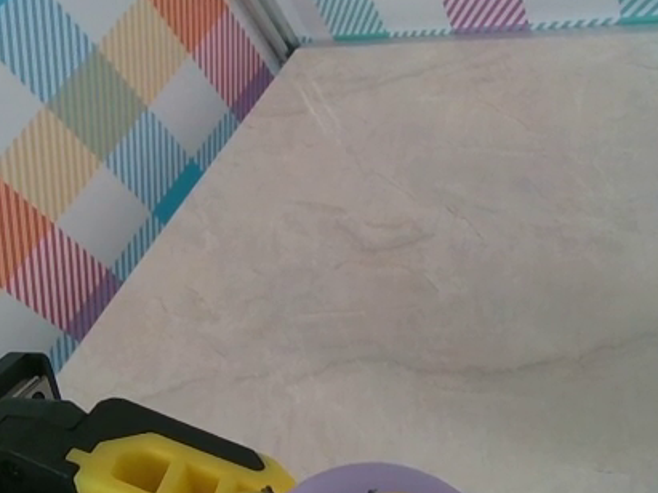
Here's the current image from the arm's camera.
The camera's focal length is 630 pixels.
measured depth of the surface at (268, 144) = 71 centimeters
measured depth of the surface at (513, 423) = 39 centimeters
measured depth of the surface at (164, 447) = 13 centimeters
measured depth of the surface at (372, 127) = 64 centimeters
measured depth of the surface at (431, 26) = 71 centimeters
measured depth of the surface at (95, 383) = 60 centimeters
